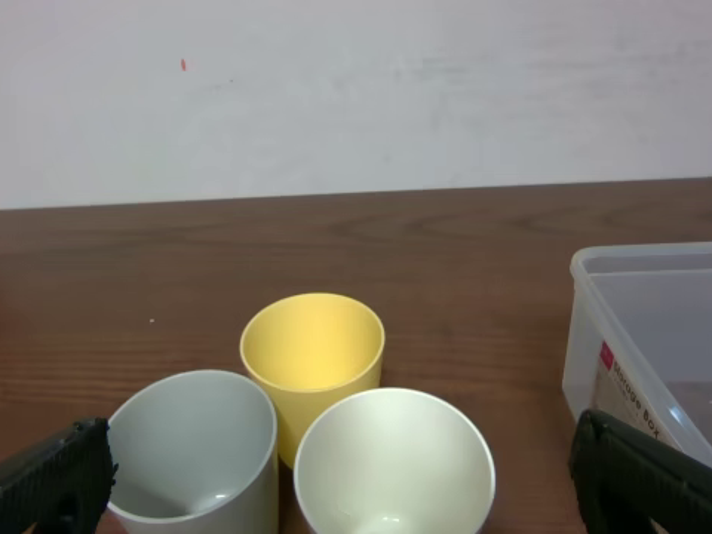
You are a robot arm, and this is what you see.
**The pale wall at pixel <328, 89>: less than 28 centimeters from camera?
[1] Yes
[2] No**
2

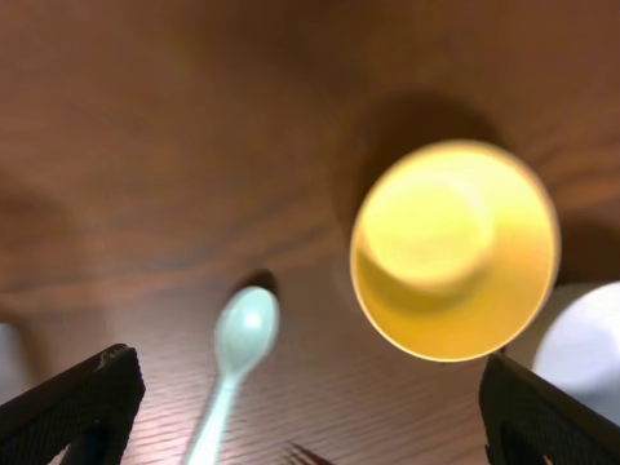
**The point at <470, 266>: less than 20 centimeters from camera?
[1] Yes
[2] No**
2

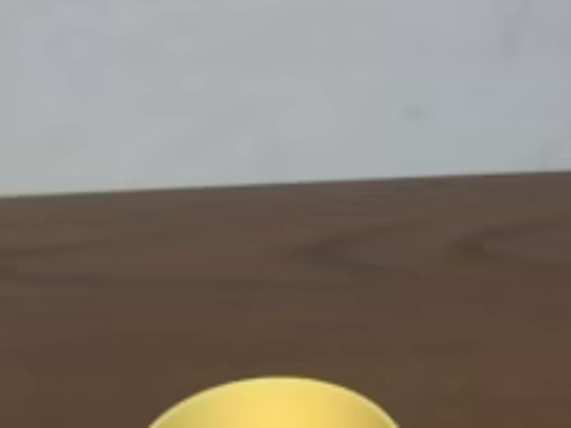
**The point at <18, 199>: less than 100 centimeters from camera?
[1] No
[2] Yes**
2

